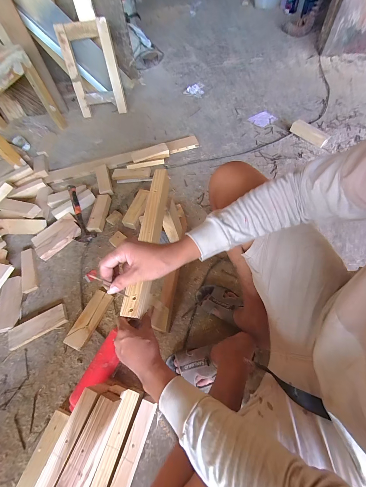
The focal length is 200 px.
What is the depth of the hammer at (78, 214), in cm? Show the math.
Edge pixels: (67, 187), (92, 240)
True size across the view ≈ 26.2 cm
Size in the image = √((92 − 67)² + (240 − 187)²) = 59 px
Distance from the camera = focal length × true size / size in the image = 200 × 26.2 / 59 = 88.8 cm
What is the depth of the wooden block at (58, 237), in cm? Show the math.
Edge pixels: (35, 253), (76, 223)
True size across the view ≈ 22.0 cm
Size in the image = √((76 − 35)² + (253 − 223)²) = 51 px
Distance from the camera = focal length × true size / size in the image = 200 × 22.0 / 51 = 86.3 cm
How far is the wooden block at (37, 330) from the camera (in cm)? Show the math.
Edge pixels: (8, 342), (66, 311)
True size across the view ≈ 22.8 cm
Size in the image = √((66 − 8)² + (342 − 311)²) = 66 px
Distance from the camera = focal length × true size / size in the image = 200 × 22.8 / 66 = 69.1 cm
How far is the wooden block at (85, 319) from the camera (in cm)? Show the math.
Edge pixels: (106, 292), (70, 347)
True size across the view ≈ 22.8 cm
Size in the image = √((106 − 70)² + (347 − 292)²) = 66 px
Distance from the camera = focal length × true size / size in the image = 200 × 22.8 / 66 = 69.1 cm
